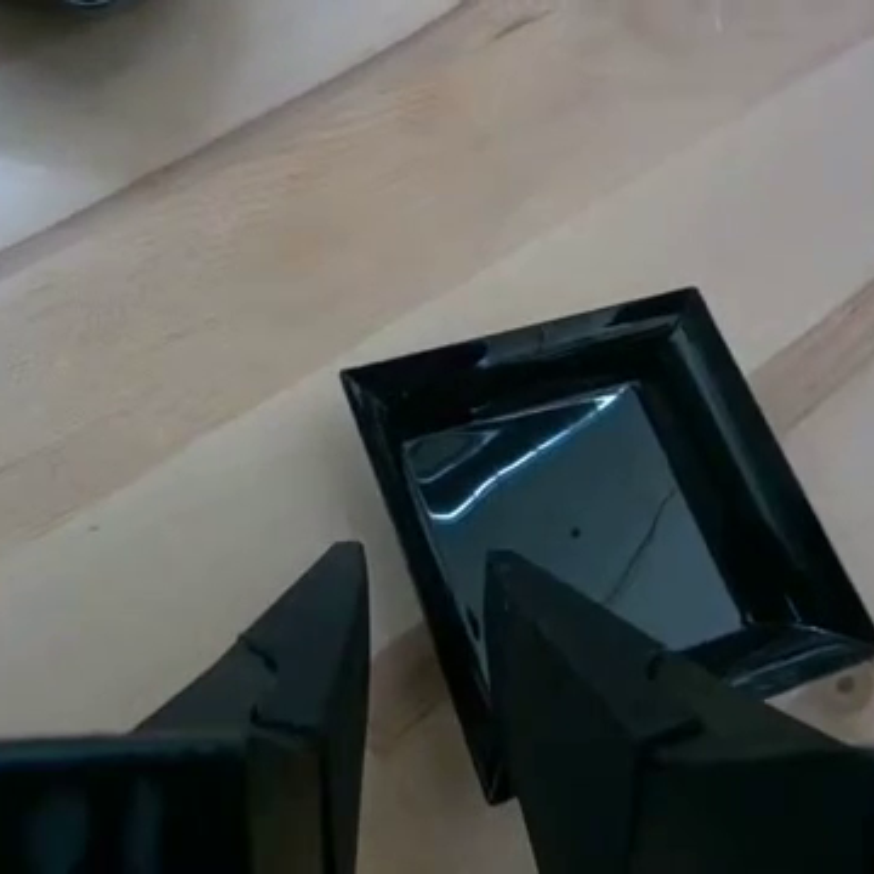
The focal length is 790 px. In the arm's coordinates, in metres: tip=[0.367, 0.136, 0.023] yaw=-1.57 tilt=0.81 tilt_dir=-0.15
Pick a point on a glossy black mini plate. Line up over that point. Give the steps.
Glossy black mini plate: pixel (569, 440)
Going straight down, the gripper lands at: (436, 581)
Gap right in the image ≈ 0.025 m
Gap up in the image ≈ 0.026 m
Image right, in the arm's axes = (cos(yaw), sin(yaw)) = (cos(-1.57), sin(-1.57)) = (0.001, -1.000)
Image up, in the arm's axes = (-sin(yaw), cos(yaw)) = (1.000, 0.001)
Move = gap right · image right + gap up · image up = 0.025 · (0.001, -1.000) + 0.026 · (1.000, 0.001) = (0.026, -0.025) m
Target = tip + move = (0.367, 0.136) + (0.026, -0.025) = (0.393, 0.111) m
Length of the move = √(0.026² + (-0.025)²) = 0.036 m
Lined up to begin with (within 0.02 m)? 0.036 ≥ 0.02, so no
